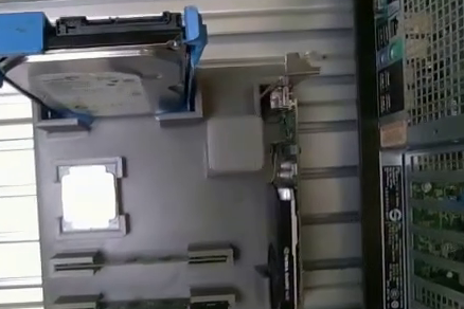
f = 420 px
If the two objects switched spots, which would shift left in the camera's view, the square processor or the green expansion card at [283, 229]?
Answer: The green expansion card.
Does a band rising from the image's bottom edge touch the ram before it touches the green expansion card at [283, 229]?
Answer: Yes.
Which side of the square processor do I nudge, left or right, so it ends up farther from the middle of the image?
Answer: Right.
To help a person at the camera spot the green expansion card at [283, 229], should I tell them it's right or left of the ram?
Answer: Right.
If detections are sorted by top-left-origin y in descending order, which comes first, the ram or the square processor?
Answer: The ram.
